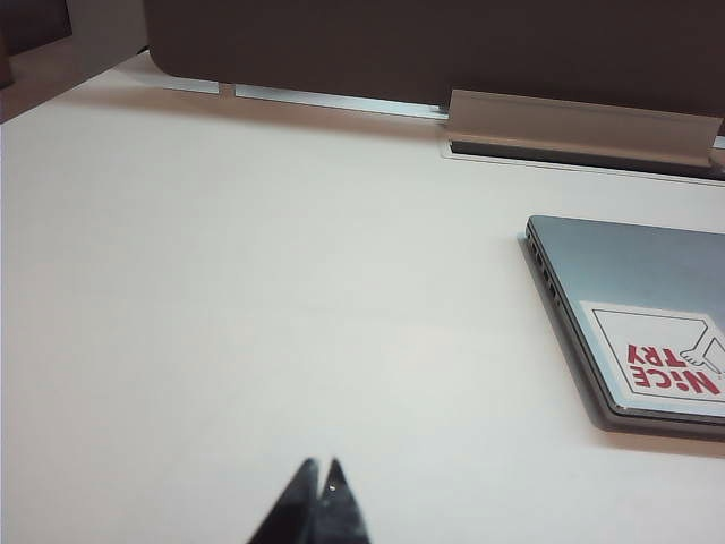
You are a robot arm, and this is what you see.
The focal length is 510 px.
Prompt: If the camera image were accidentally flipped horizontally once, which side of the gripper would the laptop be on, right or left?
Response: left

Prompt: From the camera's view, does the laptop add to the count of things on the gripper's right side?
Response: yes

